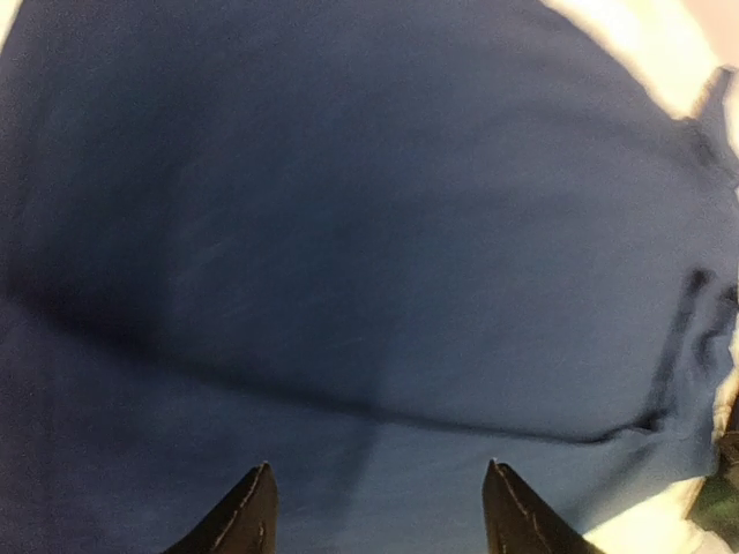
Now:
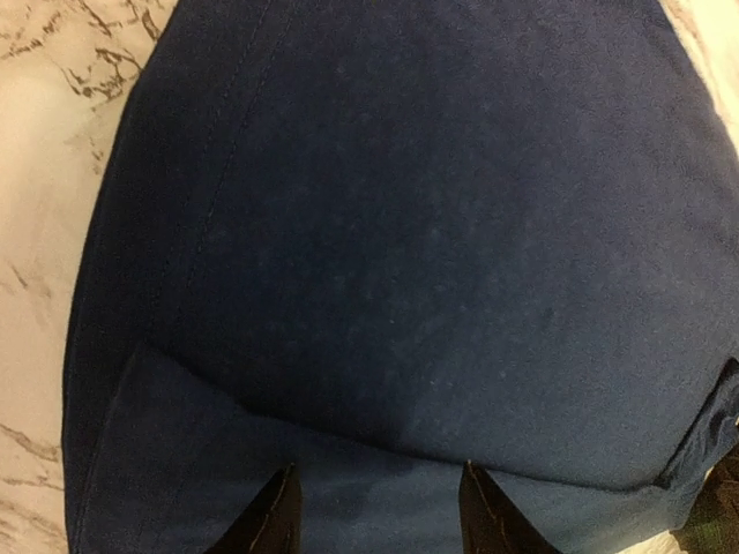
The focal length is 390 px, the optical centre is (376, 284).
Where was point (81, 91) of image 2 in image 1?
out of view
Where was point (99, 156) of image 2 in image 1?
out of view
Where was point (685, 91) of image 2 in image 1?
[530, 91]
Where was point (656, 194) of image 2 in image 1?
[502, 223]
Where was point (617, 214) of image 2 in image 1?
[438, 266]
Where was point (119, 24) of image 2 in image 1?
out of view
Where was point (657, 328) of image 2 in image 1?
[553, 359]
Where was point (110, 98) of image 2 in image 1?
out of view
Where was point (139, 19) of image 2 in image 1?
out of view
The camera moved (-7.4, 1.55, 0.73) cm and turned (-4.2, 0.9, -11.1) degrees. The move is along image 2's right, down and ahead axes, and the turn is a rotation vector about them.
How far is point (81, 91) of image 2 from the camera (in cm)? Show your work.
In image 1: out of view, so can't triangulate
Estimated depth: about 6.5 cm
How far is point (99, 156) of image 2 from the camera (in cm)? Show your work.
In image 1: out of view, so can't triangulate
Estimated depth: about 7.1 cm
